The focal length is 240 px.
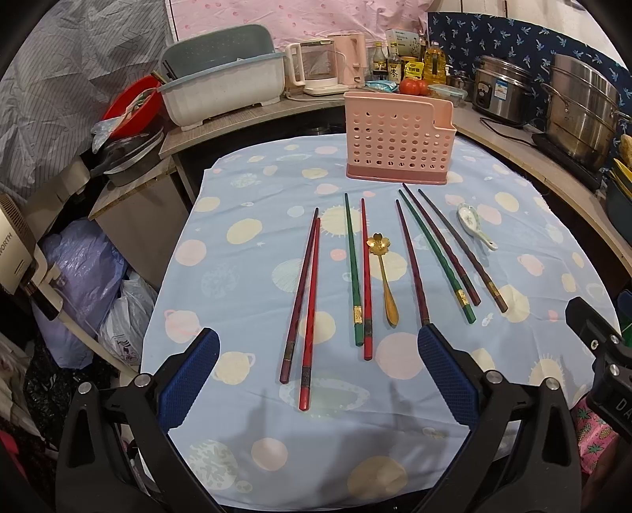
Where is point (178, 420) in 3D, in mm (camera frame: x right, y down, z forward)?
(-49, 58, 61)

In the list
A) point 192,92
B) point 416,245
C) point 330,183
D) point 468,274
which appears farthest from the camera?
point 192,92

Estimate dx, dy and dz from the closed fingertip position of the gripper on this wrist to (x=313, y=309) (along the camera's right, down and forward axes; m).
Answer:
(-0.003, 0.018, 0.108)

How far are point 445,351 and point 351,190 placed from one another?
32.9cm

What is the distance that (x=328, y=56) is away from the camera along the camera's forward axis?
727 millimetres

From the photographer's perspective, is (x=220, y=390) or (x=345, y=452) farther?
(x=220, y=390)

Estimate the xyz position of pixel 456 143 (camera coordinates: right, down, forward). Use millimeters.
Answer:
(375, -306, 526)

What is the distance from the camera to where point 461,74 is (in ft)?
2.54

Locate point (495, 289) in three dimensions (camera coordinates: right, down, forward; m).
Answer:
(0.204, 0.038, 0.222)

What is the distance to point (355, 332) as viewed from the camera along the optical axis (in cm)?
21.7

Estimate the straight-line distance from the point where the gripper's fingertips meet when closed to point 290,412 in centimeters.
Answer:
10.6

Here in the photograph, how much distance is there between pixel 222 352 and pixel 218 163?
0.48 meters

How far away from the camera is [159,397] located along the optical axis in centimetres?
5.6

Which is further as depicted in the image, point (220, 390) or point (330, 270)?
point (330, 270)

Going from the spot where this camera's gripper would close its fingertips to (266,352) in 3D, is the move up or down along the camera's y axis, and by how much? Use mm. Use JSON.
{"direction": "down", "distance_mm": 55}

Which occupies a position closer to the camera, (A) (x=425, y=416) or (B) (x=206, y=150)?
(A) (x=425, y=416)

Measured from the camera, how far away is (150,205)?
0.64 metres

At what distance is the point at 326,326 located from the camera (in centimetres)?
22.6

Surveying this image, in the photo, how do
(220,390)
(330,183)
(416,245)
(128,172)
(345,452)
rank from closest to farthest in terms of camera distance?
1. (345,452)
2. (220,390)
3. (416,245)
4. (330,183)
5. (128,172)

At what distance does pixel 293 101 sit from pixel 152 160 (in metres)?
0.51

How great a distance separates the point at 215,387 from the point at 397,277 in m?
0.22

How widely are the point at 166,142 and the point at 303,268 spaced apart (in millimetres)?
633

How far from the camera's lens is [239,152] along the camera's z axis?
1.793ft

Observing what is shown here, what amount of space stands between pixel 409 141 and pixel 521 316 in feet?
0.98

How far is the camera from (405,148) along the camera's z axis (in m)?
0.35

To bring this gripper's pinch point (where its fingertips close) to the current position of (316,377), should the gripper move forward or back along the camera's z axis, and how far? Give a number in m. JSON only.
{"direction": "forward", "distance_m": 0.061}

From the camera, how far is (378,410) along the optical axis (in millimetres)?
166
